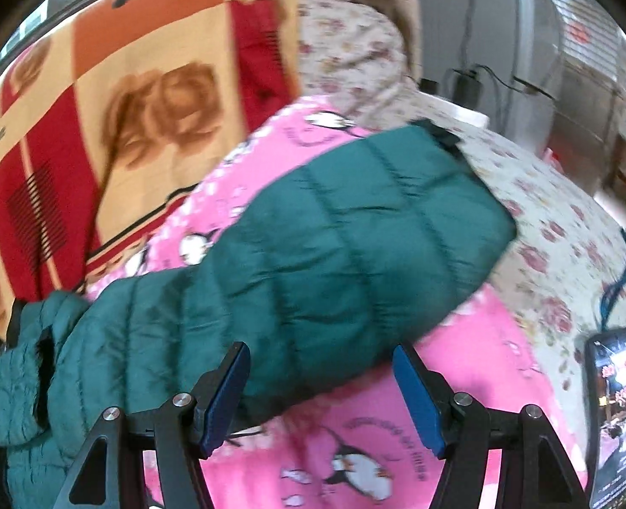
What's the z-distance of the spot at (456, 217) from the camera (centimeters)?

About 13.2 cm.

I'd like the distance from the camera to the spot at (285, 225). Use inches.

About 6.7 in.

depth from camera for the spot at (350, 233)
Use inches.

About 5.8 in.

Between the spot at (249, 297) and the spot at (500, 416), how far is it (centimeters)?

About 15.2 cm.

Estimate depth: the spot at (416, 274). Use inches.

About 5.0 in.

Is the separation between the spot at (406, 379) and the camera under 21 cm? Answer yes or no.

Yes.

